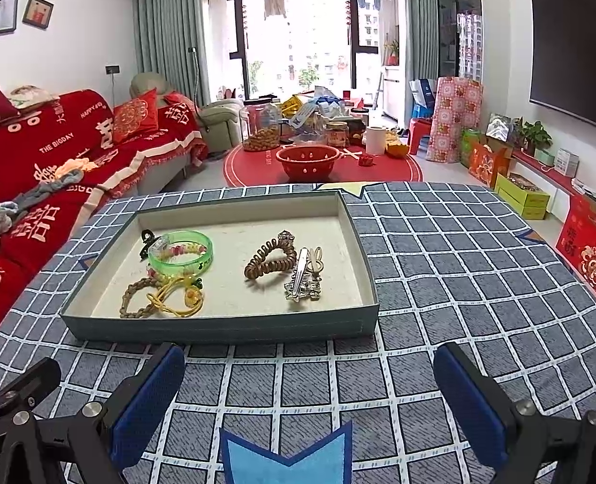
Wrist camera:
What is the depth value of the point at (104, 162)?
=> 132.1 centimetres
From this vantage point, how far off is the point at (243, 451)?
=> 14.9 centimetres
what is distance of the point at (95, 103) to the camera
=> 170.3 centimetres
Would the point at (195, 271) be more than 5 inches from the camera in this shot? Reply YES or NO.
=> YES
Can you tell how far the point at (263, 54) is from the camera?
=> 389.6 centimetres
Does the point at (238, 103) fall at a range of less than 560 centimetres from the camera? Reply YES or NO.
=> YES
